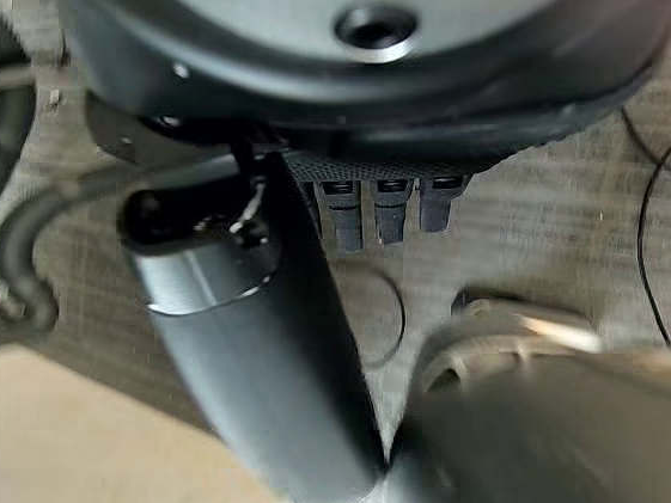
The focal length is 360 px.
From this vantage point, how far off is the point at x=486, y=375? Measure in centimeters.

11.1 centimetres

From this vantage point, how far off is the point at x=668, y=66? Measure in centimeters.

47.6 centimetres

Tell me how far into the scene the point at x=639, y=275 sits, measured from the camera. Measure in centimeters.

49.9 centimetres

